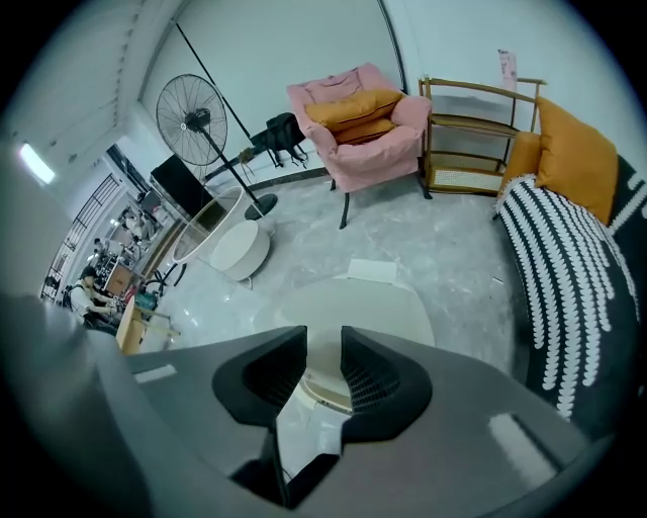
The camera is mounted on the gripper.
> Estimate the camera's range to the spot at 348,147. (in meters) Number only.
0.626
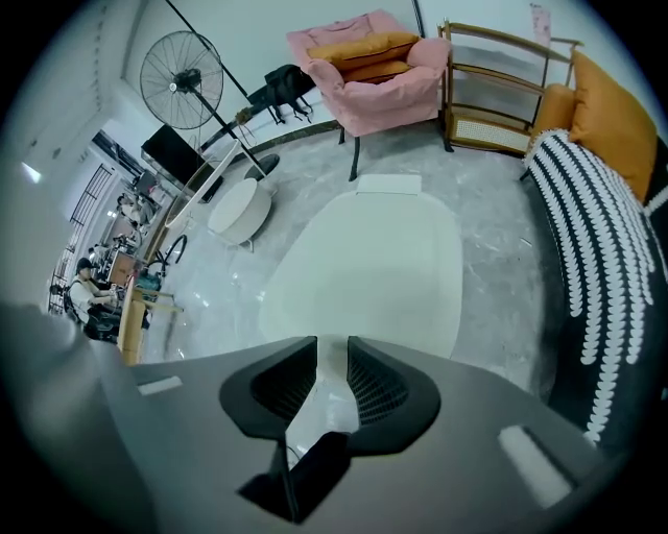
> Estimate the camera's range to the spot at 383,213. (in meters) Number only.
0.190
